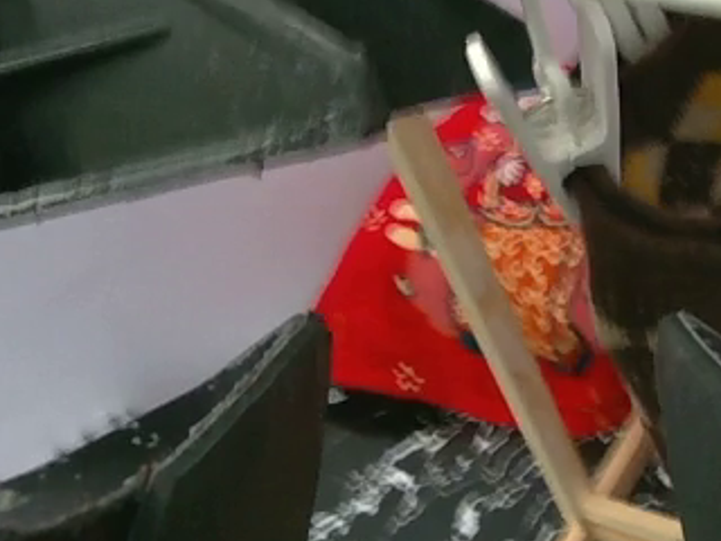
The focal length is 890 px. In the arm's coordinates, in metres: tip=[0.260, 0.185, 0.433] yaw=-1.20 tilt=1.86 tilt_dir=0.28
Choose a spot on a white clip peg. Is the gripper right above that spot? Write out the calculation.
White clip peg: at (568, 131)
Where the gripper would land: (485, 329)
Offset right in the picture ~ 0.022 m
Offset up in the picture ~ 0.028 m
Picture right, in the arm's axes = (cos(yaw), sin(yaw)) = (cos(-1.20), sin(-1.20)) = (0.362, -0.932)
Picture up, in the arm's axes = (-sin(yaw), cos(yaw)) = (0.932, 0.362)
Move = offset right * picture right + offset up * picture up = 0.022 * (0.362, -0.932) + 0.028 * (0.932, 0.362) = (0.034, -0.010) m
Goal = tip + move = (0.260, 0.185) + (0.034, -0.010) = (0.294, 0.175) m
Length of the move = sqrt(0.034**2 + (-0.010)**2) = 0.035 m
Lined up (within 0.02 m)? 0.035 >= 0.02, so no
